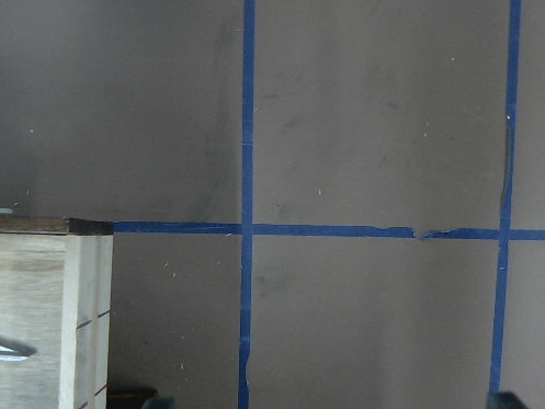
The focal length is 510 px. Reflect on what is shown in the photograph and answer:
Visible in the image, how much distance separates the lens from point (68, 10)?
45.6cm

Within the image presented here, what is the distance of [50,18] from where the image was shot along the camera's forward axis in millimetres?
456

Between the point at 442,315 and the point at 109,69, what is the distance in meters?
0.376

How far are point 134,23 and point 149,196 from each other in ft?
0.500

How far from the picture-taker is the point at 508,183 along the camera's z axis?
1.511 ft

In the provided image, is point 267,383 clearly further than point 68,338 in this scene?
Yes

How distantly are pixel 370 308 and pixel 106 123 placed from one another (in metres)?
0.293

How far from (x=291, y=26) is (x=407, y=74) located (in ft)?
0.366

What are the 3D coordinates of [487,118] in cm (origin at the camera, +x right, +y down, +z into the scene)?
(19.4, -7.7, 45.7)

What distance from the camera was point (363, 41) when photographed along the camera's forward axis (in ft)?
1.490

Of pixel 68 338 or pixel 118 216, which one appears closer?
pixel 68 338

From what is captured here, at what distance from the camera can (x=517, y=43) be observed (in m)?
0.453

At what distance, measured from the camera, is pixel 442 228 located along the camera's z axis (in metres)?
0.464

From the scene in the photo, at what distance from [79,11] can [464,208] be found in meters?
0.386

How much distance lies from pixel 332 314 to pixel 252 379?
0.098m

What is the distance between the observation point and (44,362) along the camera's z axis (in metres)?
0.354

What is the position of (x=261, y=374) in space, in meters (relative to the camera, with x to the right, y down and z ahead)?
(-0.010, 0.160, 0.474)

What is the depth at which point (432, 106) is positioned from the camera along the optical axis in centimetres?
45.7

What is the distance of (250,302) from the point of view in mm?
470

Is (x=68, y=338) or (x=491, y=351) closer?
(x=68, y=338)

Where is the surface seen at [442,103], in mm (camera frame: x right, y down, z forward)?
(153, -91, 457)
